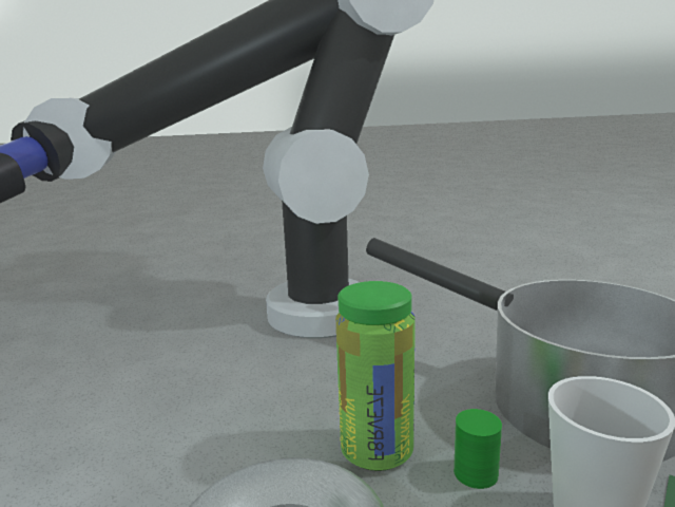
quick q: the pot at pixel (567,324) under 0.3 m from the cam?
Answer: no
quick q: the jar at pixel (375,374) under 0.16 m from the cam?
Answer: no
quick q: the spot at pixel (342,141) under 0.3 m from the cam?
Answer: no
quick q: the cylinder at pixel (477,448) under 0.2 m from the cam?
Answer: no
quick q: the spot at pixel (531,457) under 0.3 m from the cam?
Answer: no
